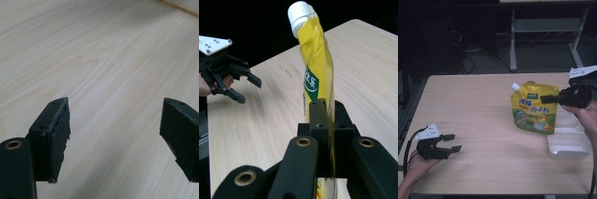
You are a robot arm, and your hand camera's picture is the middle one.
i need the depth for the point at 214,167
Report lengths in centimetres. Use a full sentence.
Answer:
From the viewpoint of this photo, the point at 214,167 is 39.2cm away.
Camera distance of the point at 205,136? Report lengths in centimetres. Use a full sentence.
Answer:
The distance from the camera to the point at 205,136 is 142.2cm.
What's the depth of the point at 274,65 in this frame? Report lengths in centimetres. Use a full sentence.
Answer:
The photo places the point at 274,65 at a depth of 60.0cm.
How far away does the point at 342,142 sit from the point where this was shot? Report lengths in centimetres. Use a full sentence.
Answer:
In this image, the depth of the point at 342,142 is roughly 7.7cm.
For this image, is the point at 235,164 less than 80cm away from the camera?
Answer:
Yep
between the point at 358,186 and the point at 235,60 which is further from camera
Use a full sentence.
Answer:
From the camera's viewpoint, the farther of the point at 358,186 and the point at 235,60 is the point at 235,60.
